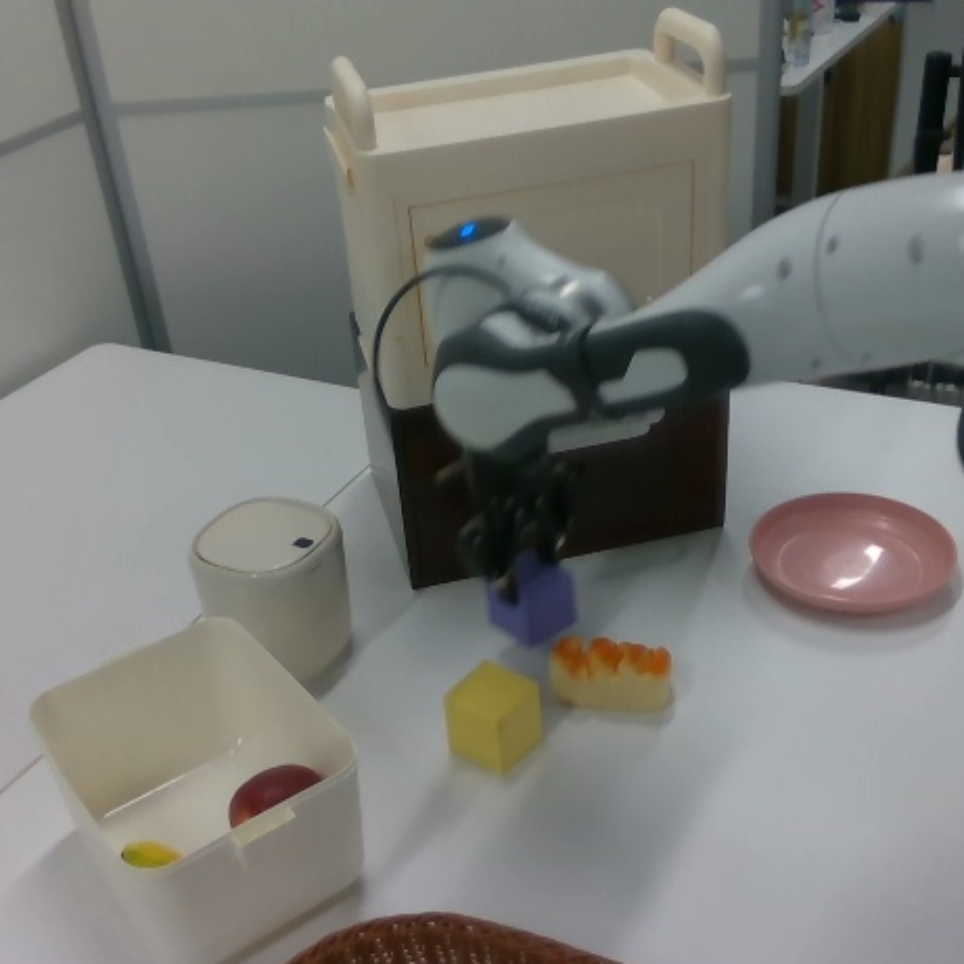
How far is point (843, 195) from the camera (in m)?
0.757
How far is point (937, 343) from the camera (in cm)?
72.3
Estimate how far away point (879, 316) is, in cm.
72.3
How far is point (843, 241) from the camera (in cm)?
73.0
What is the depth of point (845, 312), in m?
0.735
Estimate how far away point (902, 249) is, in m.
0.703
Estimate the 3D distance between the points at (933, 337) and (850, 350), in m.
0.050
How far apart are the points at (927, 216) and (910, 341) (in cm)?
7.1
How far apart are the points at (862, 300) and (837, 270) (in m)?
0.023
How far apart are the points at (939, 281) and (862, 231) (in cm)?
5.5
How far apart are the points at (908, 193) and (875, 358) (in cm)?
9.6
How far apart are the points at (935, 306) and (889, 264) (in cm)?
3.4
